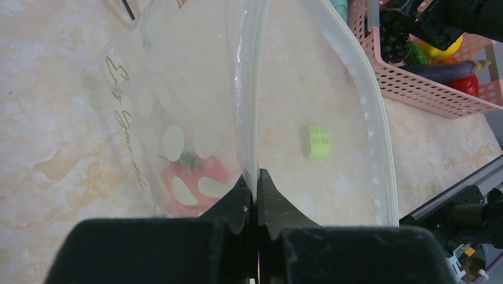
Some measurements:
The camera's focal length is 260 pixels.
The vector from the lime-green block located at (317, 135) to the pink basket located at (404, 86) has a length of 187 mm.
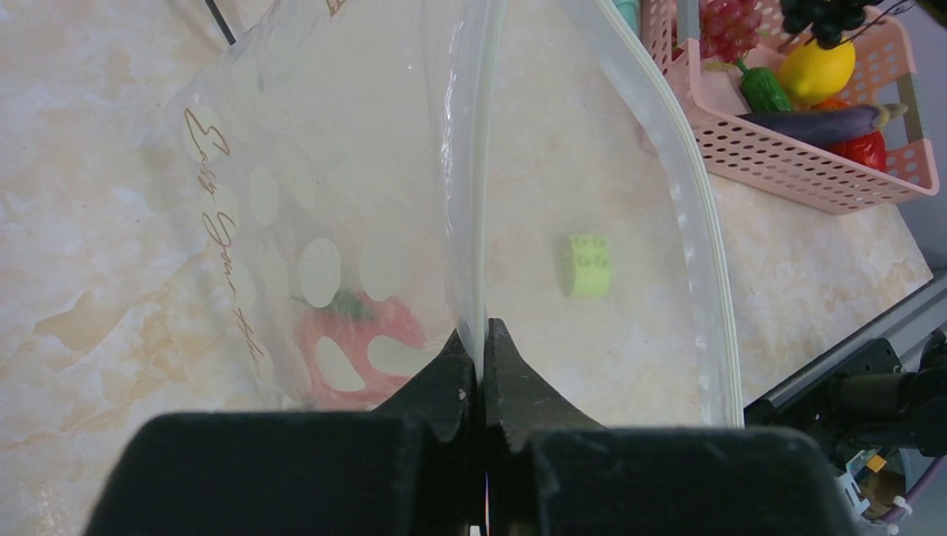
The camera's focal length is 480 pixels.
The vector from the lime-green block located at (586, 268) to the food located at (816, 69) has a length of 350 mm.
